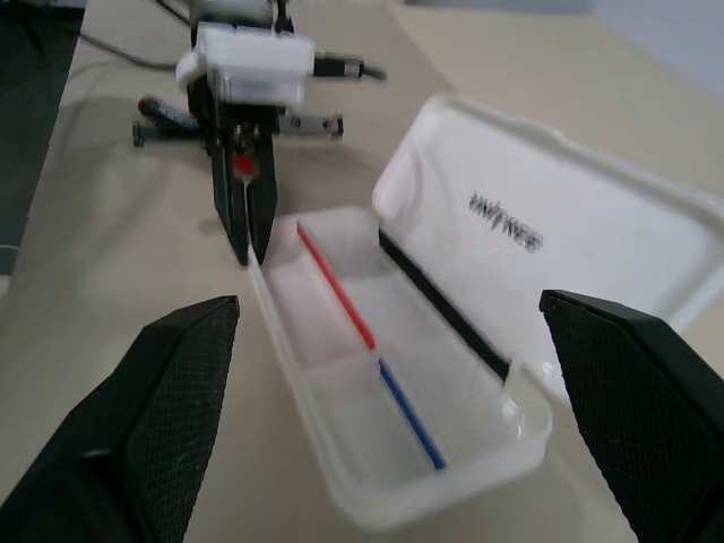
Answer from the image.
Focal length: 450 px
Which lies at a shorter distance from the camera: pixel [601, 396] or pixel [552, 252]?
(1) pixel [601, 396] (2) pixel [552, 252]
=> 1
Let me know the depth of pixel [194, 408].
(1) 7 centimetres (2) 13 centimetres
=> 1
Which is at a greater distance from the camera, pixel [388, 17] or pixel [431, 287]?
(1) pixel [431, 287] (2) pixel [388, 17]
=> 2
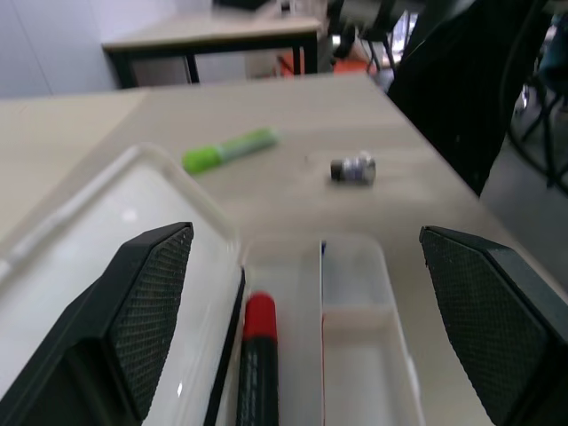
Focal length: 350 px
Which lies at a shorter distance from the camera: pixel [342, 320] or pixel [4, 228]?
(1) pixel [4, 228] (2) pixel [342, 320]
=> 2
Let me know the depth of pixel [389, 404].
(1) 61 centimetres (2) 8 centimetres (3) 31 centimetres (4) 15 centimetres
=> 4
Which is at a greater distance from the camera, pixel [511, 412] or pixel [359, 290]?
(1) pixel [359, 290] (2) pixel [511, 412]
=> 1
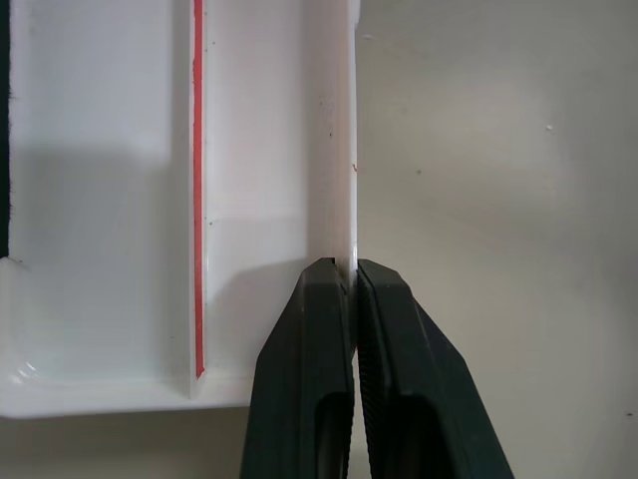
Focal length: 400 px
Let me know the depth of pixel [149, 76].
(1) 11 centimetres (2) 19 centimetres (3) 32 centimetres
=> 1
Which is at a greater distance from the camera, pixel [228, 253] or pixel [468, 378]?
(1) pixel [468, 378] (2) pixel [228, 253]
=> 2
